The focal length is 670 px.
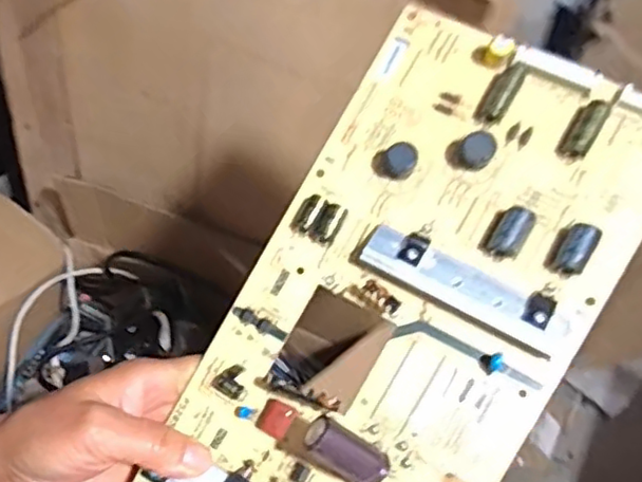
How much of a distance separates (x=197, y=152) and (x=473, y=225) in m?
0.397

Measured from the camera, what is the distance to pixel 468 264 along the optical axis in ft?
1.084

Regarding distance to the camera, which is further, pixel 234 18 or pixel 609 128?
pixel 234 18

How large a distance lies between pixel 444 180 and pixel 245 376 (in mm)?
133

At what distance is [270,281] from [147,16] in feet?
1.181

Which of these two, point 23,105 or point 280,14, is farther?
point 23,105

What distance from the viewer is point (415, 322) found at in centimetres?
32.5

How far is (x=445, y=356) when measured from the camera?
321 millimetres

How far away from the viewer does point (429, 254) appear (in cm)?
32.5

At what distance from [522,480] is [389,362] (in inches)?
32.73

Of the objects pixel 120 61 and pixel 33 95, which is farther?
pixel 33 95

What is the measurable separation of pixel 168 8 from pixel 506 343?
0.411m

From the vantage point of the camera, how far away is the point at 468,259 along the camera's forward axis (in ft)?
1.088

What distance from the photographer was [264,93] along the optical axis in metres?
0.594

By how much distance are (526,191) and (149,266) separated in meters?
0.526

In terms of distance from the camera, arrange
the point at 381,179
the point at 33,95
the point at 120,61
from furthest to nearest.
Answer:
1. the point at 33,95
2. the point at 120,61
3. the point at 381,179

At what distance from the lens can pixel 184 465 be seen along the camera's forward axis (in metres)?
0.293

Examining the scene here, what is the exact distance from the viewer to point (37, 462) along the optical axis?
279mm

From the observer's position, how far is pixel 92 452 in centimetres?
27.8

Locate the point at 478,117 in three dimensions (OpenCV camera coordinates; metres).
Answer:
(0.070, -0.055, 0.347)

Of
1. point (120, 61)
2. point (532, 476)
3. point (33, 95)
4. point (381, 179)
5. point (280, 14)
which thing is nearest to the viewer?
point (381, 179)

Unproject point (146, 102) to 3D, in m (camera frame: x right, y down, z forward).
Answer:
(-0.175, -0.135, 0.663)

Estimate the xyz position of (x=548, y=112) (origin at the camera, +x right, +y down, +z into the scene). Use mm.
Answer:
(100, -56, 349)
